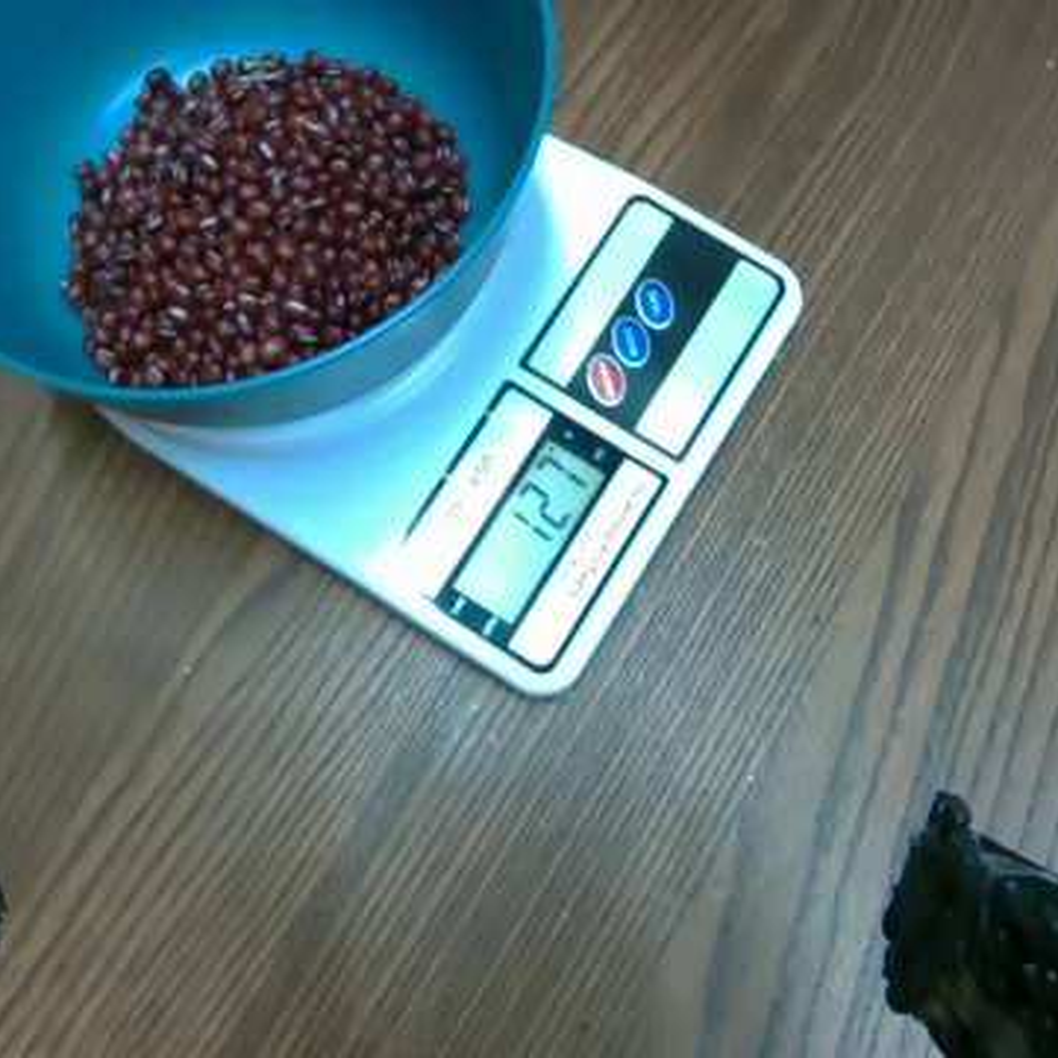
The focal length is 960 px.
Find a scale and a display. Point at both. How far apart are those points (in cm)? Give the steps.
Scale: pixel (480, 489), depth ≈ 27.7 cm
Display: pixel (527, 533), depth ≈ 27.4 cm
Difference in the image plane ≈ 1.8 cm
Depth difference = 27.7 - 27.4 = 0.3 cm
Straight-line distance = sqrt(difference in the image plane^2 + depth difference^2) = sqrt(1.8^2 + 0.3^2) = 1.8 cm
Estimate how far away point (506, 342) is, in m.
0.284
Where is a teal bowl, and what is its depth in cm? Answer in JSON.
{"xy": [4, 77], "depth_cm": 26.2}
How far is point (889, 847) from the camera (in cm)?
25.9
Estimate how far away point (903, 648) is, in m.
0.272
